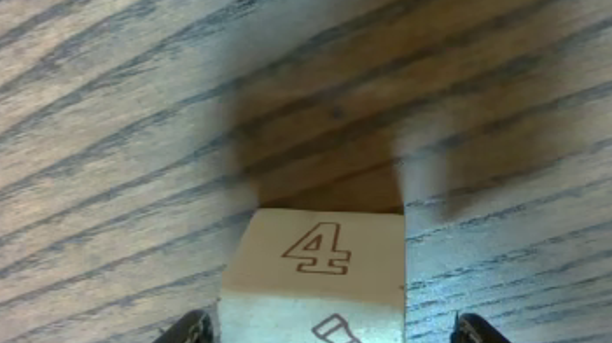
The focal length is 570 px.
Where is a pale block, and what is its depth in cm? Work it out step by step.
Pixel: (312, 280)
Edges: (220, 318), (402, 327)
Size in pixels = √((402 - 220)² + (327 - 318)²) = 182 px
Physical size ≈ 2.8 cm
Depth = focal length · physical size / size in pixels = 570 · 2.8 / 182 = 8.8 cm
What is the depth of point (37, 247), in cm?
12.7
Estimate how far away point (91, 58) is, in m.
0.111
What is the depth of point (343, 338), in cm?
8.8
